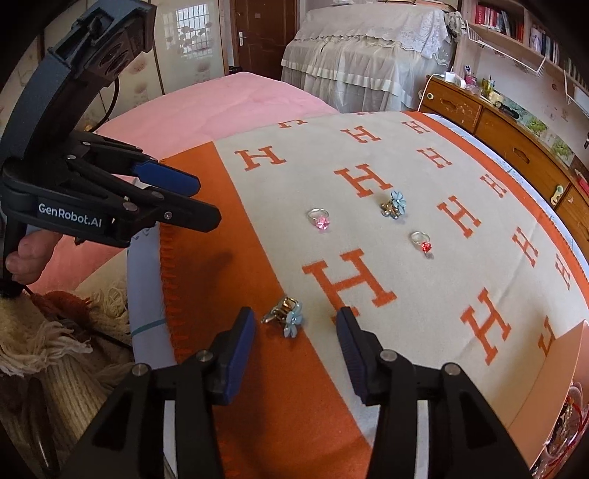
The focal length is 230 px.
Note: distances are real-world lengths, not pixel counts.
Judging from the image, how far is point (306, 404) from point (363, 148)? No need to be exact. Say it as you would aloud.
twenty-seven centimetres
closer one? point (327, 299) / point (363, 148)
point (327, 299)
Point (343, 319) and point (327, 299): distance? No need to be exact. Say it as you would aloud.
three centimetres
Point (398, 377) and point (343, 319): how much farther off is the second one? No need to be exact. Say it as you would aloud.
four centimetres
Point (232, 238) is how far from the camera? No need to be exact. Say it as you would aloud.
sixteen centimetres
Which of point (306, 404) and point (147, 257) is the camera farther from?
point (147, 257)
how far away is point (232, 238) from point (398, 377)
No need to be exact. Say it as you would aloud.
fourteen centimetres
